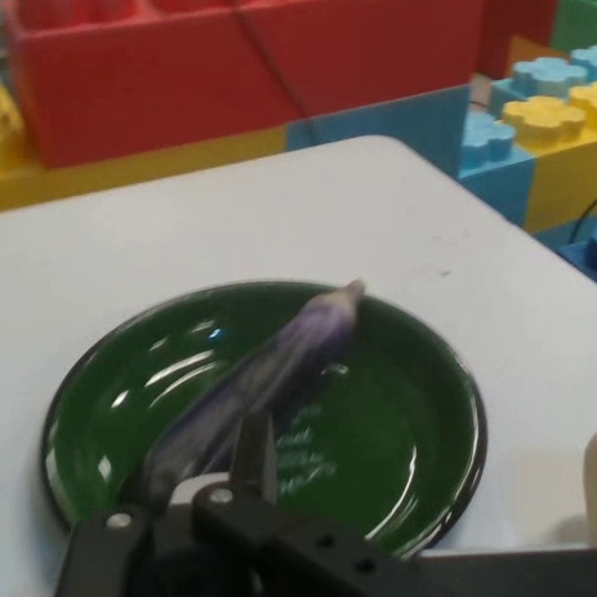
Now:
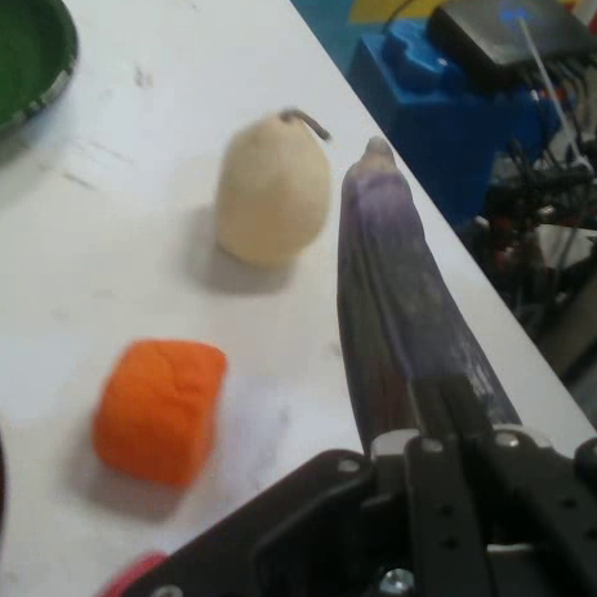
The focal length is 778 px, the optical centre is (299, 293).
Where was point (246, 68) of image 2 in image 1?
[528, 329]
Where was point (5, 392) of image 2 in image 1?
out of view
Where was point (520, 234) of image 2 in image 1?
out of view
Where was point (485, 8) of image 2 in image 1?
out of view
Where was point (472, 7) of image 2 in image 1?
out of view
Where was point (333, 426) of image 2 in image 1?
out of view
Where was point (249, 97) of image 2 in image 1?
[546, 362]
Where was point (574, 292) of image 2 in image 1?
out of view
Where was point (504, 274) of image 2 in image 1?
out of view
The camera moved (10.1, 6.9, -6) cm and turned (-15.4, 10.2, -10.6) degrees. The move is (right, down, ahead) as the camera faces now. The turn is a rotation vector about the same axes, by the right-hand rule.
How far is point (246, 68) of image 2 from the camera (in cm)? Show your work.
In image 1: (528, 329)
Lens distortion: small
With the camera's turn undone = (528, 329) rotated by (15.4, -10.2, 10.6) degrees = (395, 149)
Parallax in x = 395 - 246 = 149 px
Pixels from centre = 395 - 299 = 96 px
Depth = (focal length * move right - pixels from centre * move ahead) / parallax = (778 * 10.1 - 96 * (-6)) / 149 = (7857.8 - (-576)) / 149 = 8433.8 / 149 = 56.6 cm
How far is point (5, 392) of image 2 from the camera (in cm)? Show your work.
In image 1: out of view, so can't triangulate
Estimated depth: about 36.5 cm
